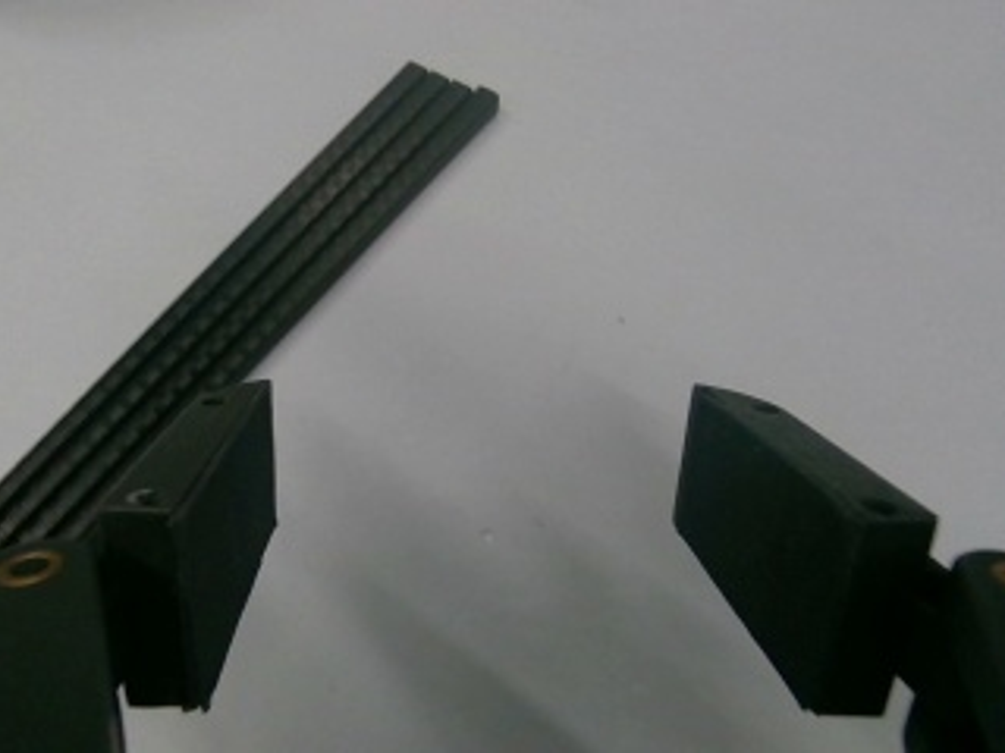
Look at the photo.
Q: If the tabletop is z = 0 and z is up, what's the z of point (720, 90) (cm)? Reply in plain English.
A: It's 0.0 centimeters up.
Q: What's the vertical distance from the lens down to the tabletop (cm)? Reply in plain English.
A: It's 12.7 centimeters up.
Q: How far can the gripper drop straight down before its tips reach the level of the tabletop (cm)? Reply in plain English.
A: I'd estimate 2.2 centimeters.
